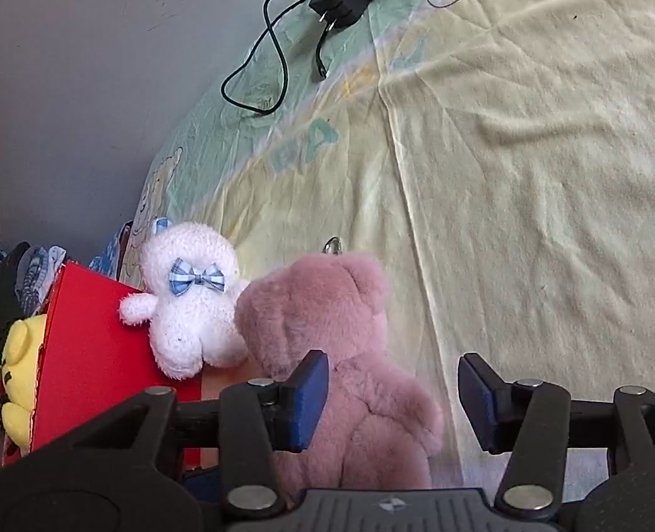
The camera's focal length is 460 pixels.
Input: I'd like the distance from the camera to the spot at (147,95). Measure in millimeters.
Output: That's 689 millimeters.
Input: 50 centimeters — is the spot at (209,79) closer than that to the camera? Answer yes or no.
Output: No
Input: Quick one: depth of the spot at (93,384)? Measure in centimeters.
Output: Close to 29.4 centimeters.
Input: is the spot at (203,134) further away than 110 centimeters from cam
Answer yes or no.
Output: No
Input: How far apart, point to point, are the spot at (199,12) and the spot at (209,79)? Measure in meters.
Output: That's roughly 0.117 meters.
